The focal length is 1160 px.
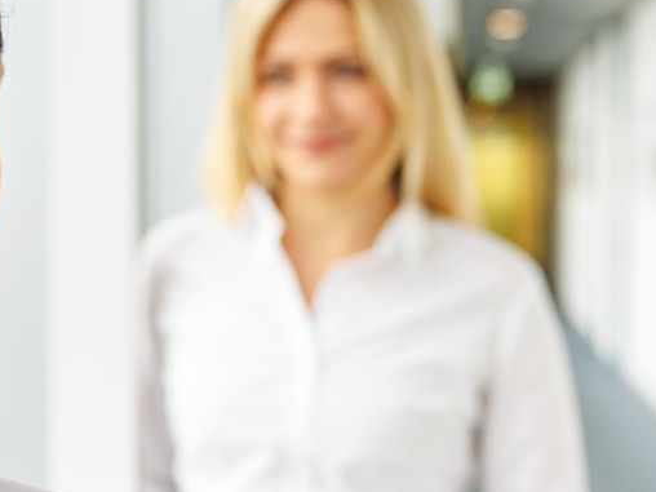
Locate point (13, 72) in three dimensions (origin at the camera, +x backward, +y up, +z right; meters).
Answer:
(-1.21, 0.19, -0.34)

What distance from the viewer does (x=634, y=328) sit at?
8556 mm

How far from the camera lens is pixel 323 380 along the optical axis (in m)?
1.36

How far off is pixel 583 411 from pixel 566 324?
16.7 feet

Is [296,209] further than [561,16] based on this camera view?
No

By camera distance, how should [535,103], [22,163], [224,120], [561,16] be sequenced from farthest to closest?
1. [535,103]
2. [561,16]
3. [224,120]
4. [22,163]

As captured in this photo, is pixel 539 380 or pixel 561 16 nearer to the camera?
pixel 539 380

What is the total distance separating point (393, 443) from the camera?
133cm

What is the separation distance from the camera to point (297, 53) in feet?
4.68

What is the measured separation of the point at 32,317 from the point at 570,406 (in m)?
0.63

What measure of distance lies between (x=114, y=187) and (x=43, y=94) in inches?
6.2

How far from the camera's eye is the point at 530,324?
1.40m

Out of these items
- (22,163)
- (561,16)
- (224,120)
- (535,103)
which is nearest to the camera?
(22,163)

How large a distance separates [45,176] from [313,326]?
0.37 metres

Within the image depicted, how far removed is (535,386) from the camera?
139cm

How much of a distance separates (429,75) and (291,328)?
357mm

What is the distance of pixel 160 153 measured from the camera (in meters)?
2.11

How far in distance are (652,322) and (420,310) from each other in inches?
263

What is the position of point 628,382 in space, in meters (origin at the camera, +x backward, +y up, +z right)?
(-8.99, -0.99, 2.15)

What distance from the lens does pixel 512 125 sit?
50.4 ft

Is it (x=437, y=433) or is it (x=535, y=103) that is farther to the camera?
(x=535, y=103)

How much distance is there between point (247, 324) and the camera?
1385 millimetres

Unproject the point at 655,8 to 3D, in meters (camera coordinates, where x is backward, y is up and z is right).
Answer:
(-7.79, 1.52, 2.05)
